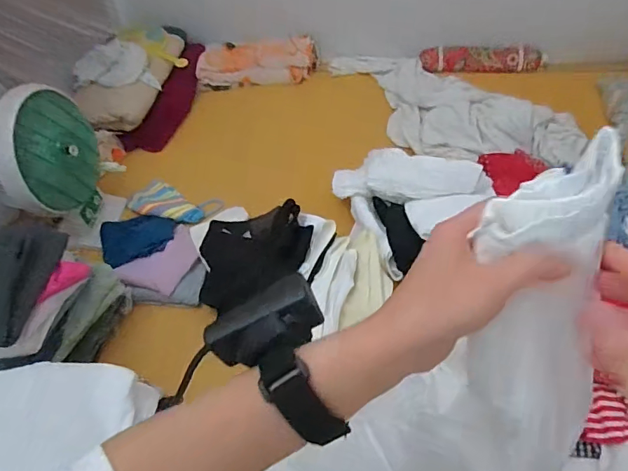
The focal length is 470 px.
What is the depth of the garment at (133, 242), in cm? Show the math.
Edge pixels: (100, 239), (177, 226)
Actual size ≈ 20.5 cm
Apparent size = √((177 - 100)² + (239 - 226)²) = 78 px
Distance = focal length · actual size / apparent size = 470 · 20.5 / 78 = 123.5 cm
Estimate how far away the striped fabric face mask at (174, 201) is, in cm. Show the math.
Edge pixels: (134, 194), (219, 210)
Actual size ≈ 24.5 cm
Apparent size = √((219 - 134)² + (210 - 194)²) = 86 px
Distance = focal length · actual size / apparent size = 470 · 24.5 / 86 = 133.9 cm
